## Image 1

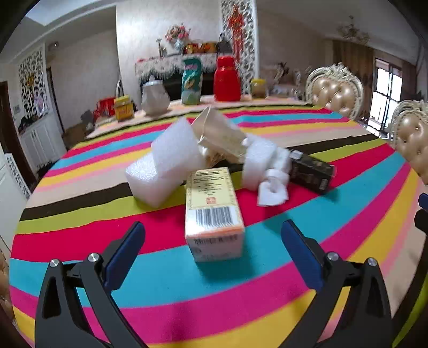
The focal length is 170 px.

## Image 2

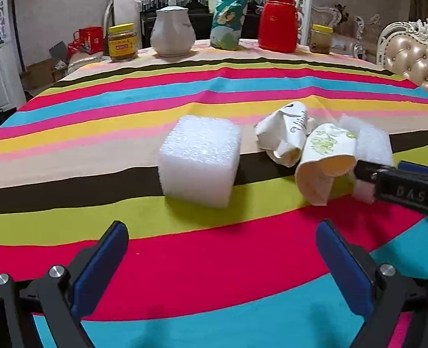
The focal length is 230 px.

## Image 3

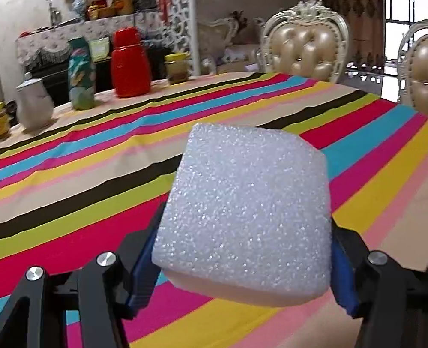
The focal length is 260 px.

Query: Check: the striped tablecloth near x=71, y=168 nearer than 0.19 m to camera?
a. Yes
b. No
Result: b.
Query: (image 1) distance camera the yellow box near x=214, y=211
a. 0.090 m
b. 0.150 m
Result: b.
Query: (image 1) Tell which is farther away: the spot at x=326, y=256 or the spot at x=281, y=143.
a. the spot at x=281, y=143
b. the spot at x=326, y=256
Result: a.
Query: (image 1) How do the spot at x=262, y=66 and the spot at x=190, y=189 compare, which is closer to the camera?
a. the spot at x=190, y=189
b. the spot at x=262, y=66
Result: a.
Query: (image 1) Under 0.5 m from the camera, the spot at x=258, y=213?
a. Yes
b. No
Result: a.
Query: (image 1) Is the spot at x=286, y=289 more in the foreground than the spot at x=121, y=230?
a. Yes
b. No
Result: a.
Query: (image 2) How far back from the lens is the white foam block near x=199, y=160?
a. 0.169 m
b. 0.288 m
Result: a.
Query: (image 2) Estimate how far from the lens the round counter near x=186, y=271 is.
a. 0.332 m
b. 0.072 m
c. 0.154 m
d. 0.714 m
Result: c.
